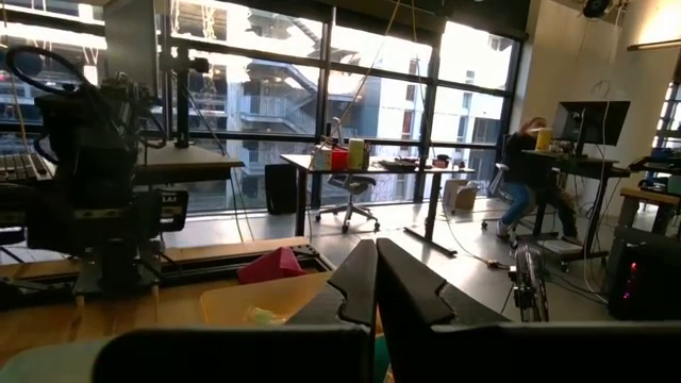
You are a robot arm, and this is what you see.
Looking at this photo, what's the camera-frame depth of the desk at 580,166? 2.95 m
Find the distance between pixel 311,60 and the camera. 3.52 m
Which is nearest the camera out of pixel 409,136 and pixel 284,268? Pixel 284,268
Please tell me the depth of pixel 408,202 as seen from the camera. 4.54 m
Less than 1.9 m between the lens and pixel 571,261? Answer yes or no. No
